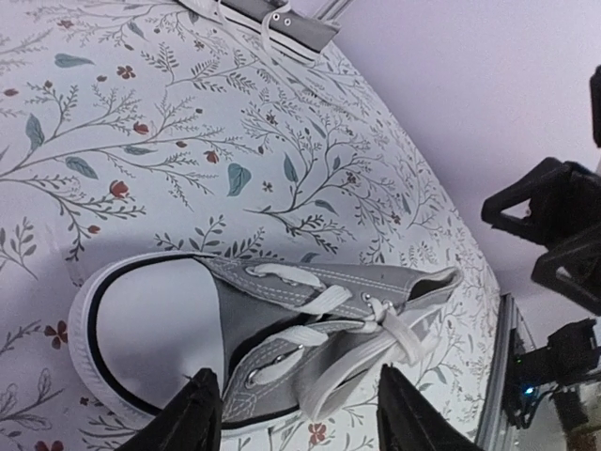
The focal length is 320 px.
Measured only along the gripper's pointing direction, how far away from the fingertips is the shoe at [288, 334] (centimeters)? 3.6 cm
